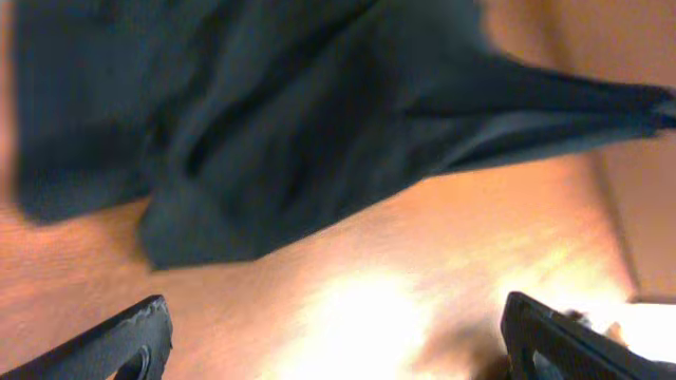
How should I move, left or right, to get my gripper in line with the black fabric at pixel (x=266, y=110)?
Left
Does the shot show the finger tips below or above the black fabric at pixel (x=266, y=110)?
Below
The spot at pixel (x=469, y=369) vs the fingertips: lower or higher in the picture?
Lower
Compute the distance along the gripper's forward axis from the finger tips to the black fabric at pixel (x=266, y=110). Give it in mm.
217 mm
